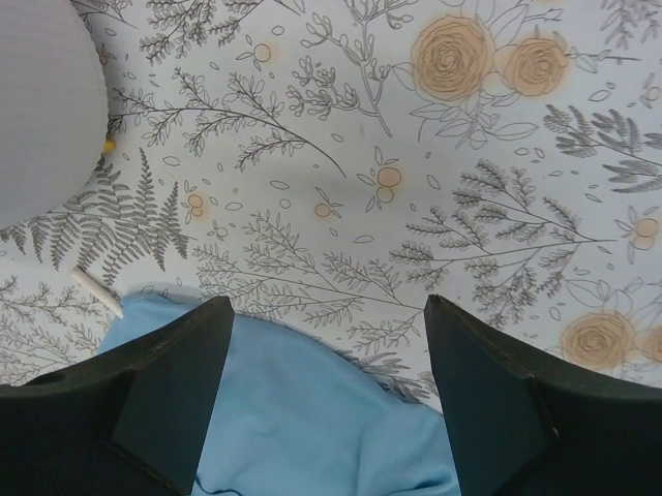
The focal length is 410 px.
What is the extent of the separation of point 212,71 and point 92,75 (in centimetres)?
5.9

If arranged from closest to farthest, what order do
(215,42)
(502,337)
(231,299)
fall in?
(502,337)
(215,42)
(231,299)

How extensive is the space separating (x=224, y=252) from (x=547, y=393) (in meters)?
0.216

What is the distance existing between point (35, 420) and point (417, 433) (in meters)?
0.249

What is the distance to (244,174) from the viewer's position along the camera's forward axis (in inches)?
9.30

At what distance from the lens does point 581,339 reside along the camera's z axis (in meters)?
0.239

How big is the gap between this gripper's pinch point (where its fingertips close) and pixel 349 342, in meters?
0.122

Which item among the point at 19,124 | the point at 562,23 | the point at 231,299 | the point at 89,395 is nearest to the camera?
the point at 89,395

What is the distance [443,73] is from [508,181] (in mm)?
66

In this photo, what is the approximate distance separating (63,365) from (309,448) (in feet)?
0.652

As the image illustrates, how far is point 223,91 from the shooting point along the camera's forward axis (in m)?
0.222

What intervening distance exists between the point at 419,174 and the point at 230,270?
0.427ft

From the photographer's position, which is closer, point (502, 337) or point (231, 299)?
point (502, 337)

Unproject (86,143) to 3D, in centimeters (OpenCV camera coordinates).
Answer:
(-12.5, -5.6, 20.5)

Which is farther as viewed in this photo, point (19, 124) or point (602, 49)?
point (602, 49)

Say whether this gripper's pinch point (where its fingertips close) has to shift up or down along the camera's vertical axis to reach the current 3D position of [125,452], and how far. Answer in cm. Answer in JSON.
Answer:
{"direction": "down", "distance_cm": 1.8}

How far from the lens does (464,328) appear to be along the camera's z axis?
0.108m

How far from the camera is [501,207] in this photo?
221 millimetres

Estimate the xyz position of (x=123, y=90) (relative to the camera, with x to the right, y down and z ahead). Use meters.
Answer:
(-0.119, -0.093, 0.230)

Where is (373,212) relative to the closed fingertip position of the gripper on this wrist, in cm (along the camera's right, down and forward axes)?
(2.6, -4.2, 8.3)

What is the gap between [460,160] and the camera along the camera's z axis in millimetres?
216

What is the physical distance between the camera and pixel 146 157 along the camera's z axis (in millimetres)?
242

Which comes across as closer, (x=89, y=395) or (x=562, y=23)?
(x=89, y=395)

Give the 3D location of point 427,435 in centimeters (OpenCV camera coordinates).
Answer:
(6.3, 11.9, 26.3)

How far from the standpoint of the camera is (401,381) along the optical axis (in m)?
0.267

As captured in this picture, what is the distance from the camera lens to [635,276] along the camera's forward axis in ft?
0.729

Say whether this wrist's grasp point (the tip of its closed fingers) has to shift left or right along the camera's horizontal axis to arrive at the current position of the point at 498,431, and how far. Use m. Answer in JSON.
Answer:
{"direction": "right", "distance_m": 0.037}
